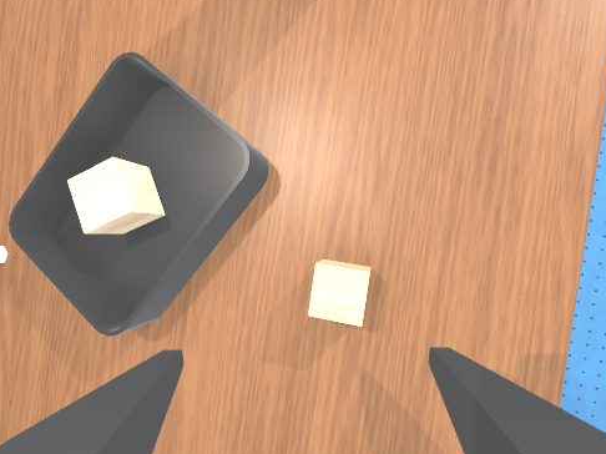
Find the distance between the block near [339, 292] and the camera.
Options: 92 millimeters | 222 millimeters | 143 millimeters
222 millimeters
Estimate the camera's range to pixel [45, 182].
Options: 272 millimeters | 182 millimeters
272 millimeters
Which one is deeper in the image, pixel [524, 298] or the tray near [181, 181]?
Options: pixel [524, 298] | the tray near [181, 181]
the tray near [181, 181]
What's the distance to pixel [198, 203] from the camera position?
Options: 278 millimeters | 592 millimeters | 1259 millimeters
278 millimeters
